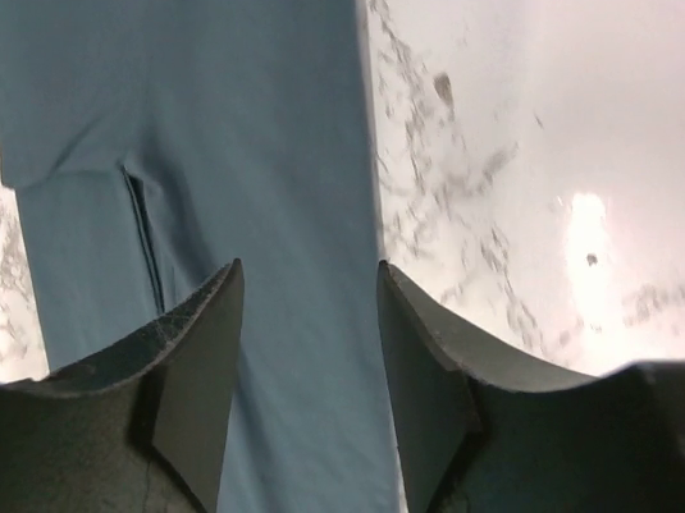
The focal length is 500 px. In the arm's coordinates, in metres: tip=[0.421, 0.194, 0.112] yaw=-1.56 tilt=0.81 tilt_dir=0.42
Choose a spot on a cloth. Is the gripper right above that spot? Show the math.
Cloth: pixel (161, 49)
Spot straight below the gripper: (389, 224)
Offset right in the image: about -0.125 m
Offset up in the image: about 0.088 m
Image right, in the arm's axes = (cos(yaw), sin(yaw)) = (cos(-1.56), sin(-1.56)) = (0.011, -1.000)
Image up, in the arm's axes = (-sin(yaw), cos(yaw)) = (1.000, 0.011)
Move = offset right * image right + offset up * image up = -0.125 * (0.011, -1.000) + 0.088 * (1.000, 0.011) = (0.087, 0.126) m
Target = tip + move = (0.421, 0.194) + (0.087, 0.126) = (0.508, 0.320) m
Distance to move = sqrt(0.087^2 + 0.126^2) = 0.153 m
Lined up (within 0.02 m)? 0.153 >= 0.02, so no
